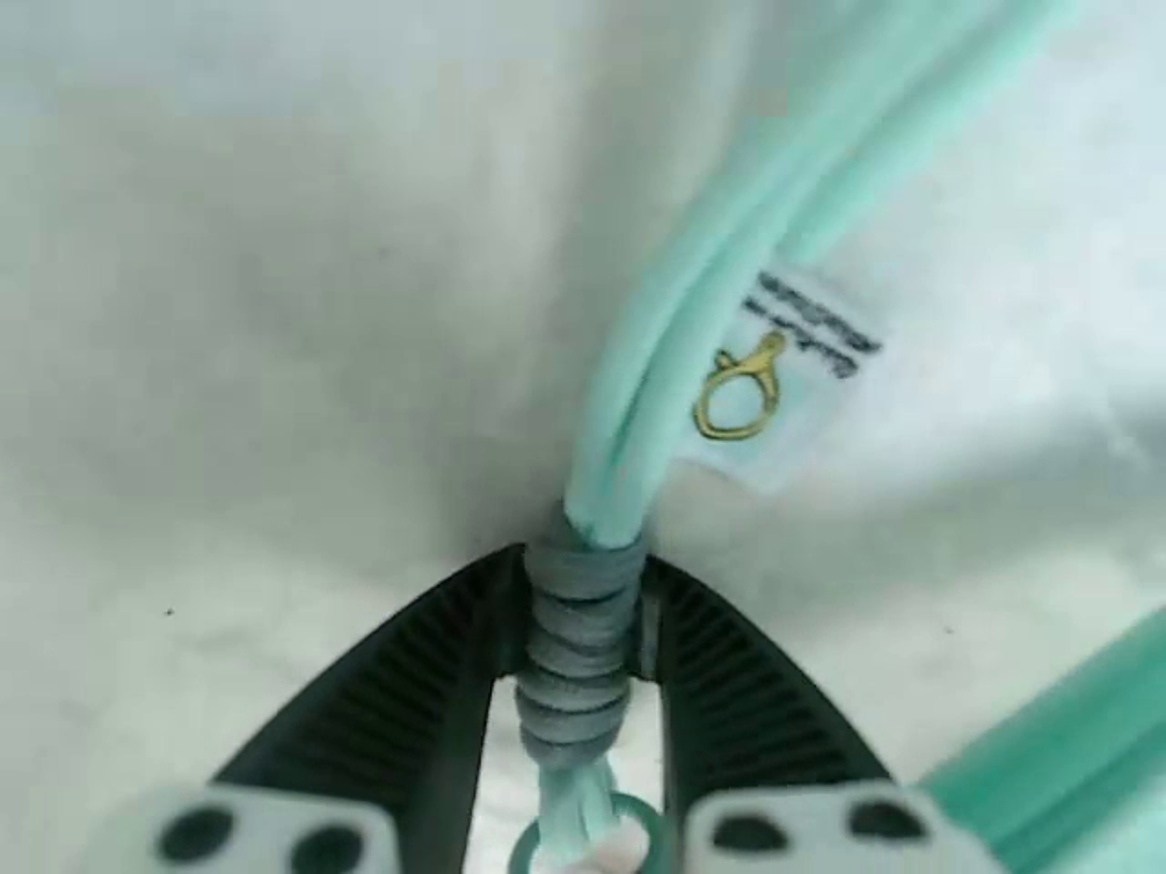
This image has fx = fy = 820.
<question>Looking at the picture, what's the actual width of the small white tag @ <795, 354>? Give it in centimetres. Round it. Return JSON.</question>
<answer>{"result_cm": 2}</answer>
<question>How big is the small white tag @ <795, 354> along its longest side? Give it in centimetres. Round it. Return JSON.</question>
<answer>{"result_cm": 3}</answer>
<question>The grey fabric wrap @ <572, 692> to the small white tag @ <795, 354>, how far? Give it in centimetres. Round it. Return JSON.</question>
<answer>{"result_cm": 6}</answer>
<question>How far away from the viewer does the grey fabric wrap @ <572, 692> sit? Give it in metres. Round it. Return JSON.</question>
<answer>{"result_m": 0.12}</answer>
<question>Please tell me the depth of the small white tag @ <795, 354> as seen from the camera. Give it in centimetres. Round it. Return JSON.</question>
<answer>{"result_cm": 12}</answer>
